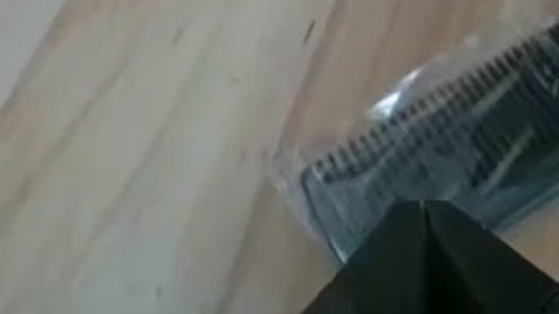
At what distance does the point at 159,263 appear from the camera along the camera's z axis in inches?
4.94

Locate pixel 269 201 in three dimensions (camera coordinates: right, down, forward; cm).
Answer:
(-0.1, 0.8, 12.7)

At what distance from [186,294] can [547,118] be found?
0.075 meters

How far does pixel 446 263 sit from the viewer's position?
0.269ft

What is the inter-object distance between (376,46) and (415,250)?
62mm

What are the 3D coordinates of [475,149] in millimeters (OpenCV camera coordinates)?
(38, -1, 125)

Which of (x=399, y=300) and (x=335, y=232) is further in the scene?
(x=335, y=232)

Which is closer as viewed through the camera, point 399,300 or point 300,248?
point 399,300

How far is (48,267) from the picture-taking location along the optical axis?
12.7 centimetres

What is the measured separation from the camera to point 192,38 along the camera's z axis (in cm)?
14.0

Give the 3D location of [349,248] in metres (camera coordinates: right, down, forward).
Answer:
(0.013, 0.016, 0.121)

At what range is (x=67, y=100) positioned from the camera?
0.452ft

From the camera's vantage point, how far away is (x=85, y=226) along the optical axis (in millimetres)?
129

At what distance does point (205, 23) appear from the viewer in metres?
0.141

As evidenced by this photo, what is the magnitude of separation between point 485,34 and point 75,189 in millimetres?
87

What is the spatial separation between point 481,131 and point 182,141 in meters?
0.058

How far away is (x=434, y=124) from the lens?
0.418 ft

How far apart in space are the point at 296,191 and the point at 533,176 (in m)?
0.045

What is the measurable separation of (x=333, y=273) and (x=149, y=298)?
3.3 centimetres

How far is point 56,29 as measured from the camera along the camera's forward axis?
0.470 ft

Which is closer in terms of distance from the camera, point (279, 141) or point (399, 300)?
point (399, 300)
